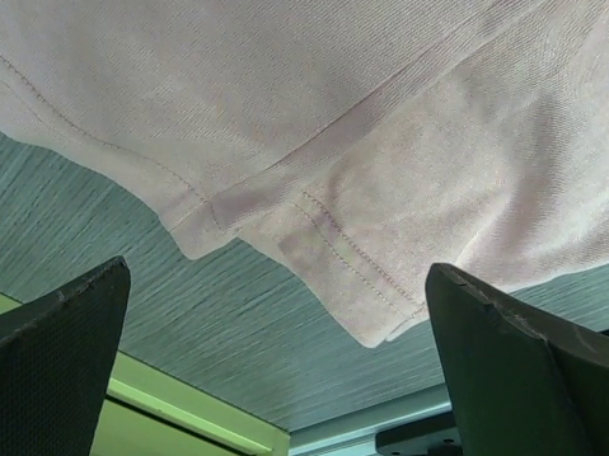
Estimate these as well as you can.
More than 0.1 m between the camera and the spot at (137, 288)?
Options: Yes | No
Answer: Yes
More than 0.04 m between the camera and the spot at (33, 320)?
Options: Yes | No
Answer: Yes
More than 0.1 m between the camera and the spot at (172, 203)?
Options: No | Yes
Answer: Yes
